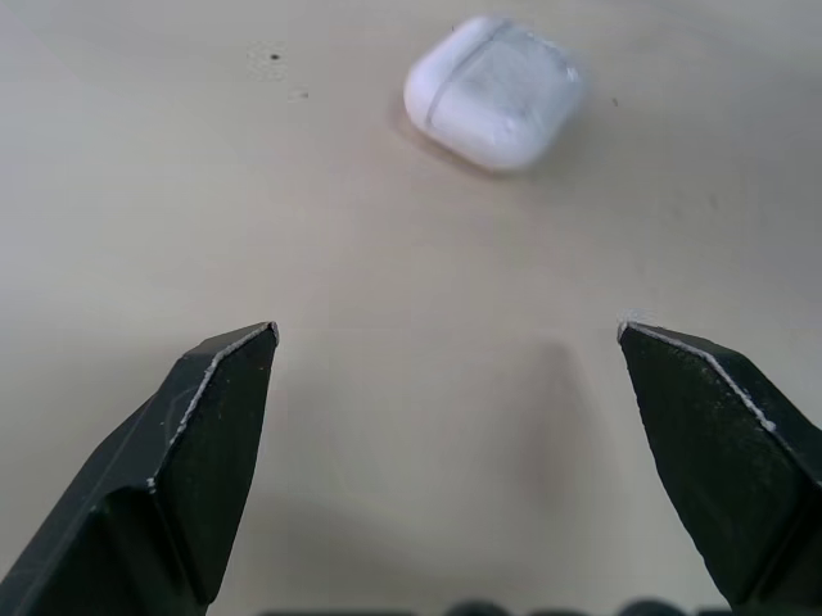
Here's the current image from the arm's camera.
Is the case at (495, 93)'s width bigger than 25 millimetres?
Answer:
Yes
